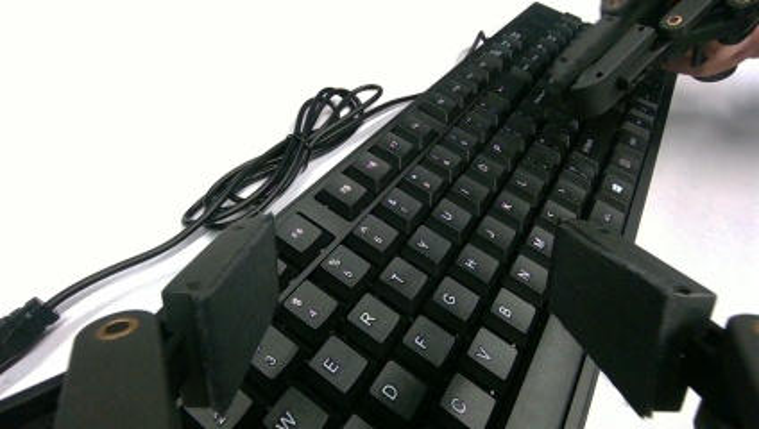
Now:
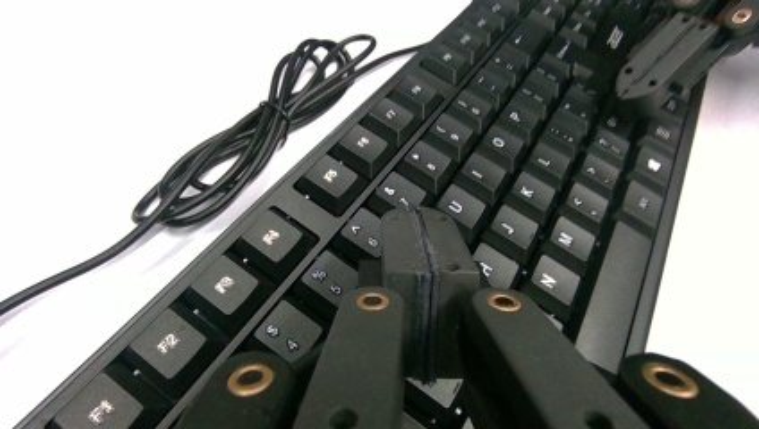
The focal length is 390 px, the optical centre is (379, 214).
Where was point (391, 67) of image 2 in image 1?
[394, 111]
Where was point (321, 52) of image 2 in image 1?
[336, 99]
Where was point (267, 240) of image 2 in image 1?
[294, 235]
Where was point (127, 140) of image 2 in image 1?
[178, 164]
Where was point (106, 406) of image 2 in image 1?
hidden
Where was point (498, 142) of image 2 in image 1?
[483, 167]
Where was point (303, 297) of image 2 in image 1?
[322, 280]
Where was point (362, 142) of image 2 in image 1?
[370, 164]
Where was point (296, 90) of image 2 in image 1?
[315, 127]
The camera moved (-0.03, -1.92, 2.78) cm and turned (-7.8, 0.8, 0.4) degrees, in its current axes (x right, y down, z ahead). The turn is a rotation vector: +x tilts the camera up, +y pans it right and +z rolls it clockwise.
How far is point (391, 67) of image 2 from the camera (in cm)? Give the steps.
Same point in image 1: (394, 111)
Lens distortion: small
With the camera's turn undone = (394, 111) rotated by (7.8, -0.8, -0.4) degrees = (388, 52)
Parallax in y = 52 - 67 = -15 px
Pixels from centre = 52 - 214 = -162 px
Depth = (focal length × move down - pixels from centre × move ahead) / parallax = (390 × (-1.92) - (-162) × 2.78) / (-15) = (-748.8 - (-450.36)) / (-15) = -298.44 / (-15) = 19.9 cm
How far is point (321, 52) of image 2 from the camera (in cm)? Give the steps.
Same point in image 1: (336, 99)
Lens distortion: small
With the camera's turn undone = (336, 99) rotated by (7.8, -0.8, -0.4) degrees = (327, 39)
Parallax in y = 39 - 52 = -13 px
Pixels from centre = 39 - 214 = -175 px
Depth = (focal length × move down - pixels from centre × move ahead) / parallax = (390 × (-1.92) - (-175) × 2.78) / (-13) = (-748.8 - (-486.5)) / (-13) = -262.3 / (-13) = 20.2 cm
